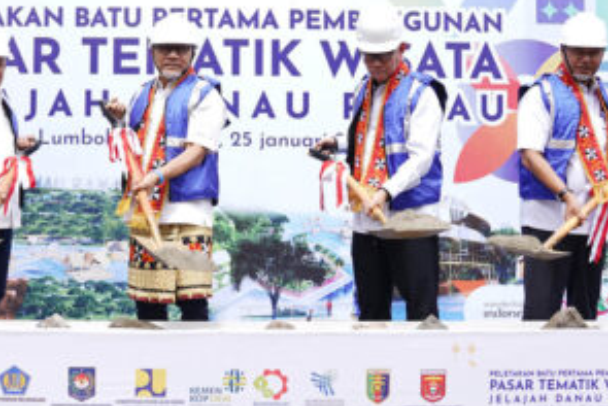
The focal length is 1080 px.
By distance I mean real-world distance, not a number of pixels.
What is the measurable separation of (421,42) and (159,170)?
98.9 inches

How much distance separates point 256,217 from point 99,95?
115cm

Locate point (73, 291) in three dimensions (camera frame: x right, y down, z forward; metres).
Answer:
(-1.34, 0.52, 6.20)

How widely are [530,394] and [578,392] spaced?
0.16m

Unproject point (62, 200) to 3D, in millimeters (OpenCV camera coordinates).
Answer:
(-1391, -12, 6153)

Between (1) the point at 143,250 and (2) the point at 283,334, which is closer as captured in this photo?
(2) the point at 283,334

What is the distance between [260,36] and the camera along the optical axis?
6.23m

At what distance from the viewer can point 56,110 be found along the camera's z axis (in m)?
6.14

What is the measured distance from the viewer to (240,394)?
360 cm

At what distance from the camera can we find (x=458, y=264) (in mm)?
6418

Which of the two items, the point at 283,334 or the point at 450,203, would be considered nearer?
the point at 283,334

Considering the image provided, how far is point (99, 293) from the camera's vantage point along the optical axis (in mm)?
6224

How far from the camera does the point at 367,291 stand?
4.51m

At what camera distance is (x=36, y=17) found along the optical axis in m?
6.10

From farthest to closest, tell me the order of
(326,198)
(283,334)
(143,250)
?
(326,198) → (143,250) → (283,334)

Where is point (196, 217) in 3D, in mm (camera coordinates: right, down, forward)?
(-438, 59, 4400)

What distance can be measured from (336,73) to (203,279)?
7.65 ft

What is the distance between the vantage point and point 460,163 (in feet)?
21.0

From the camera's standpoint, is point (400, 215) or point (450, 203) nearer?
point (400, 215)

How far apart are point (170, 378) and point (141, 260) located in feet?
2.89

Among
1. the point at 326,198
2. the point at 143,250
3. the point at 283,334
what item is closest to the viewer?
the point at 283,334

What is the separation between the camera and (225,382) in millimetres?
3591

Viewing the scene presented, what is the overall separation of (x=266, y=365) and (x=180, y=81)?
53.8 inches
